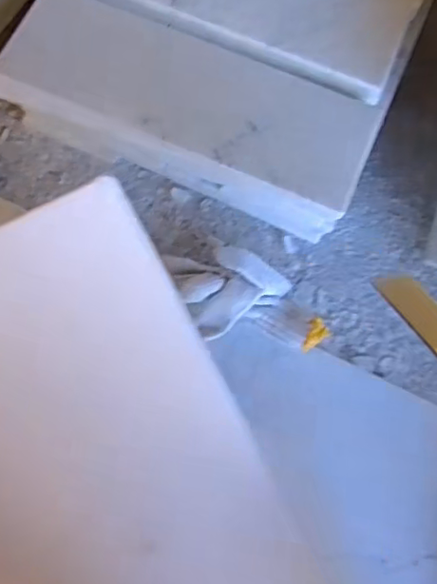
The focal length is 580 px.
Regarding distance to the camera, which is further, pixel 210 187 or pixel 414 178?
pixel 414 178

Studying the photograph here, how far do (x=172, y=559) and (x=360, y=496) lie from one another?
0.206 m

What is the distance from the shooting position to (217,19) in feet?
1.596

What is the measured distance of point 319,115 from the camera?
0.469m

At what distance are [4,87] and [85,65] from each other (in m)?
0.069

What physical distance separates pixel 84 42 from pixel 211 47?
108mm

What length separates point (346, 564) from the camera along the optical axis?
0.491 m

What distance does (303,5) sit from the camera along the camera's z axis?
0.502 m

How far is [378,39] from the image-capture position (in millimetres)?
497

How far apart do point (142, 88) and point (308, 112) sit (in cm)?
13.7

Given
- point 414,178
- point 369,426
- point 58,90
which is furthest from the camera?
point 414,178

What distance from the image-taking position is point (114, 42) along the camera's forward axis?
1.553 ft

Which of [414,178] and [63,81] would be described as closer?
[63,81]

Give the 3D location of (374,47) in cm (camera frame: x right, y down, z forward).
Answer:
(13.4, -21.3, 49.6)

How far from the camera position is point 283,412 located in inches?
20.05

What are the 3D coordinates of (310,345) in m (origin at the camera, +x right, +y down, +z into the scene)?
(0.076, 0.043, 0.498)

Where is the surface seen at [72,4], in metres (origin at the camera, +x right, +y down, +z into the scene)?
(-0.128, -0.252, 0.484)

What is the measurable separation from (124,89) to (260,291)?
0.203m

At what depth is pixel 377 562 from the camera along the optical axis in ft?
1.600

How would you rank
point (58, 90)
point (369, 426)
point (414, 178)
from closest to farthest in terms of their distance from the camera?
point (58, 90) < point (369, 426) < point (414, 178)

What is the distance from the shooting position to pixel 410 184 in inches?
23.35

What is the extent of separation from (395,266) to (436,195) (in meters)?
0.093
